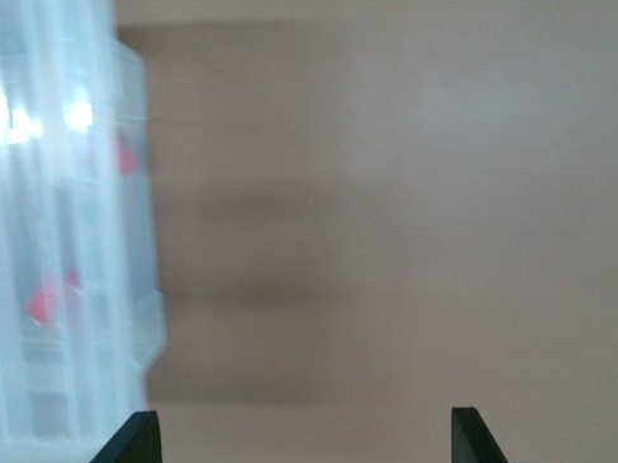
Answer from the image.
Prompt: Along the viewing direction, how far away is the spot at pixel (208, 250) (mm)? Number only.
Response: 555

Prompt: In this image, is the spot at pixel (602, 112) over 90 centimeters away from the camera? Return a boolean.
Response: False

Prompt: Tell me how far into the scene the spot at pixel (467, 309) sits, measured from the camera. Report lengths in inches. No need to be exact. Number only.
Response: 21

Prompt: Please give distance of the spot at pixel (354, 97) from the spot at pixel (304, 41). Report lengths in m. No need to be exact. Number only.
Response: 0.08

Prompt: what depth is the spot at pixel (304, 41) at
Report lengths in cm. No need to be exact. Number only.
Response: 51

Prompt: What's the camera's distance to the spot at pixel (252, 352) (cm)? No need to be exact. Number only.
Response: 57

